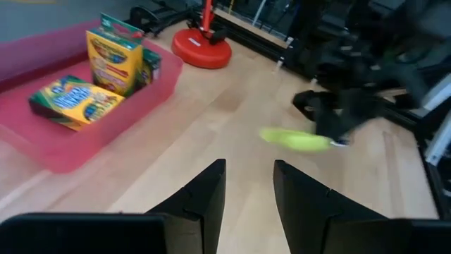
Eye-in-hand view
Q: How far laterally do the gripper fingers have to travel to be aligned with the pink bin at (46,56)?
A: 30.2 centimetres to the left.
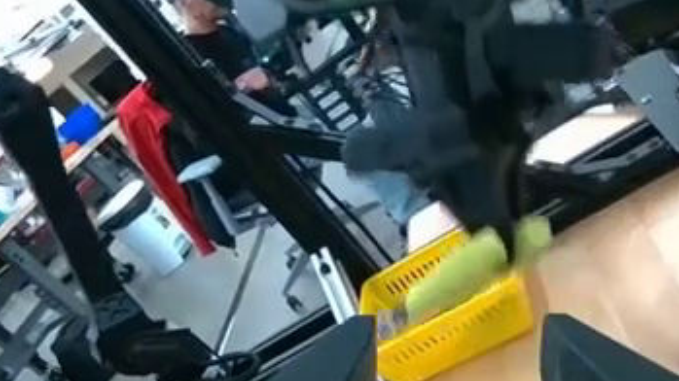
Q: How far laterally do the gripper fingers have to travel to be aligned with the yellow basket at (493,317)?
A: 5.6 centimetres to the right.
